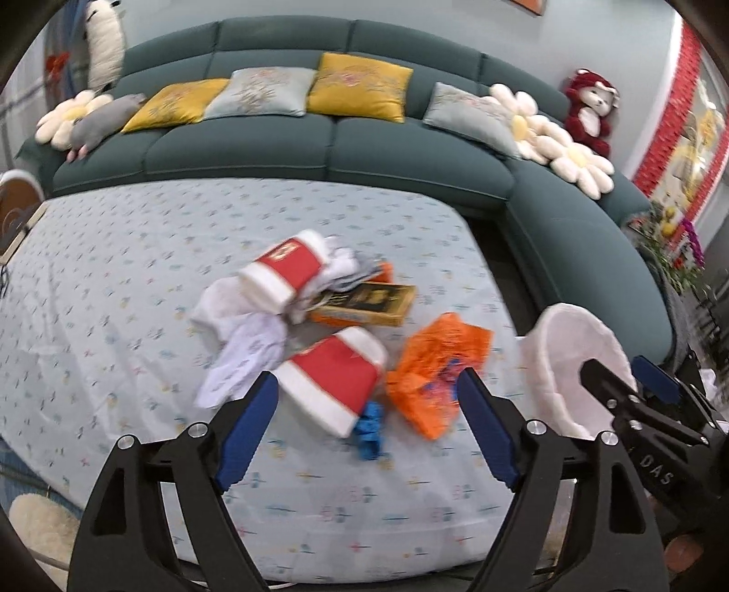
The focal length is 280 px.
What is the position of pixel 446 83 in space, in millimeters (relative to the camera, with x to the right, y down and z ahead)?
(413, -1082, 1080)

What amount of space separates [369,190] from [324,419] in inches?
17.01

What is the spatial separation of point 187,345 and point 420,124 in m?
1.128

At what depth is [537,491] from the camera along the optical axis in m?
0.047

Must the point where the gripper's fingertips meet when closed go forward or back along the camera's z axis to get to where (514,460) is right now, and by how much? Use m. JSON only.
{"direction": "back", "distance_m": 0.066}

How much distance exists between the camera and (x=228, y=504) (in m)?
0.167

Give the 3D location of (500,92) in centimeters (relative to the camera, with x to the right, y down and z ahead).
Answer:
(71.0, -106.9, 105.3)

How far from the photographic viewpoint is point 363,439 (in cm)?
21.7

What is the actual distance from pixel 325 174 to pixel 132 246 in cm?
66.1

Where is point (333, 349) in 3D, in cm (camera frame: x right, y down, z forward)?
(-2.8, 4.7, 24.4)

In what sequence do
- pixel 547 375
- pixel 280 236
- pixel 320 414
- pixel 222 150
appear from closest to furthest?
pixel 320 414 < pixel 547 375 < pixel 280 236 < pixel 222 150

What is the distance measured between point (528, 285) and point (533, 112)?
3.562ft

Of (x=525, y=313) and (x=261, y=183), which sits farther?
(x=525, y=313)

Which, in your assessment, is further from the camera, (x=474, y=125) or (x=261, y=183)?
(x=474, y=125)

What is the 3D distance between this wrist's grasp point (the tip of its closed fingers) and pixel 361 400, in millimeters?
109

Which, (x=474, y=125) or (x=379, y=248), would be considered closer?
(x=379, y=248)

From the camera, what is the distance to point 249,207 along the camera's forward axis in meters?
0.422

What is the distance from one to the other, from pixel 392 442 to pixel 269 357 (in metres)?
0.139

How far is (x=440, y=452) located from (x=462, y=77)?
1.646 meters

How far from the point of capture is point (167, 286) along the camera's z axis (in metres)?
0.296

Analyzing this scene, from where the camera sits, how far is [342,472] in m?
0.209

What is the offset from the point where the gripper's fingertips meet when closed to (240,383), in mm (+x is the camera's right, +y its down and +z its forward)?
(-109, 41, 89)

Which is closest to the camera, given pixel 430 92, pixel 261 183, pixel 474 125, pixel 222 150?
pixel 261 183

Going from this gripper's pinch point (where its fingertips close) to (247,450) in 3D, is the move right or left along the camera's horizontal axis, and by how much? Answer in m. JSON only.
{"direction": "left", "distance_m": 0.041}

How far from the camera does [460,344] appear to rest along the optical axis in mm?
295

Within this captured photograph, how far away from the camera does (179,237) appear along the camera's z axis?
0.353 m

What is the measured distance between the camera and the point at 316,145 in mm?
804
